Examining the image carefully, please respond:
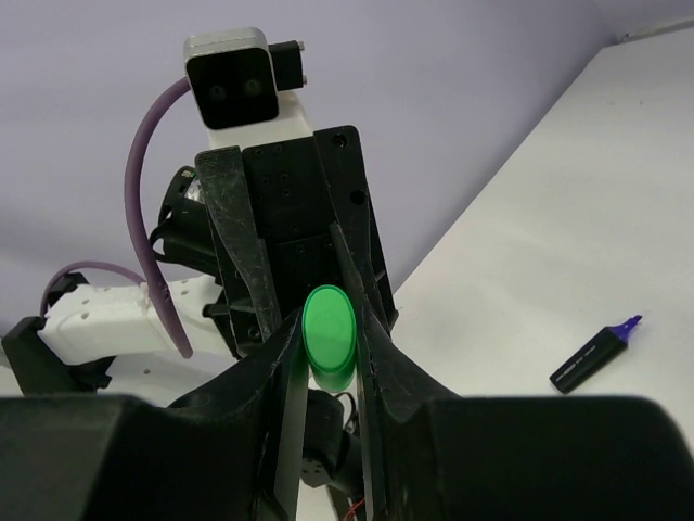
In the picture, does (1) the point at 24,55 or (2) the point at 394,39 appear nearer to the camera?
(1) the point at 24,55

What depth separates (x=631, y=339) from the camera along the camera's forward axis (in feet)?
1.255

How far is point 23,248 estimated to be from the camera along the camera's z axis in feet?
1.996

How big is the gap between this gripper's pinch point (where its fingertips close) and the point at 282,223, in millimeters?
77

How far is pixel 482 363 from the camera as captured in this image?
1.642 feet

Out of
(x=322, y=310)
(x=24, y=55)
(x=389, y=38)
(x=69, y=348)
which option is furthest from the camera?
(x=389, y=38)

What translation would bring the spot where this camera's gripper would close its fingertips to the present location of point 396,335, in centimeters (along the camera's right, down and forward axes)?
(7.8, 9.2, 51.3)

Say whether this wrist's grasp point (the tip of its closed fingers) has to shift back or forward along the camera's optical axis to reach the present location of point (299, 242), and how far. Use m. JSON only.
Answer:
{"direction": "forward", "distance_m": 0.060}

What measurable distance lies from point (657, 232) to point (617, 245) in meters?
0.038

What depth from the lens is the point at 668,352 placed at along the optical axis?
35.2cm

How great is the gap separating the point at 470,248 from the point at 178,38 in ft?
1.662

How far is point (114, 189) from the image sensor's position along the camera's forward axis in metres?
0.614

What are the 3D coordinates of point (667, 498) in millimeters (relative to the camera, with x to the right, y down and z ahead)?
(22, 16, 30)

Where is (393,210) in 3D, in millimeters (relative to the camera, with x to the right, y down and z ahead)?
(76, -93, 744)

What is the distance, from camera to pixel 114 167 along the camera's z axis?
0.605m

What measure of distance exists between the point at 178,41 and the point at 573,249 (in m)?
0.572

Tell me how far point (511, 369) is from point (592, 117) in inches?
15.81

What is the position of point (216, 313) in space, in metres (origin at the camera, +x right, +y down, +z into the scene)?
(-0.101, 0.038, 0.327)

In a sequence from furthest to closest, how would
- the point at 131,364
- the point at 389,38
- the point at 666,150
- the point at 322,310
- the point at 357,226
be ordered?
the point at 389,38
the point at 666,150
the point at 131,364
the point at 357,226
the point at 322,310

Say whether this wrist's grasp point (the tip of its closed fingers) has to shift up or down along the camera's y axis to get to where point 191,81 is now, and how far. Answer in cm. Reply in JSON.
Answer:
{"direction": "up", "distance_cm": 10.4}

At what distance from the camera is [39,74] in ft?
1.785

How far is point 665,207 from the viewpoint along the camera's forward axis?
0.437 m

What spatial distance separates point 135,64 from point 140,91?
34mm

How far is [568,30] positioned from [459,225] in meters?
0.378

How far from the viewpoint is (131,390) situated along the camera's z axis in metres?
0.437

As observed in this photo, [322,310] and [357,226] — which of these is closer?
[322,310]
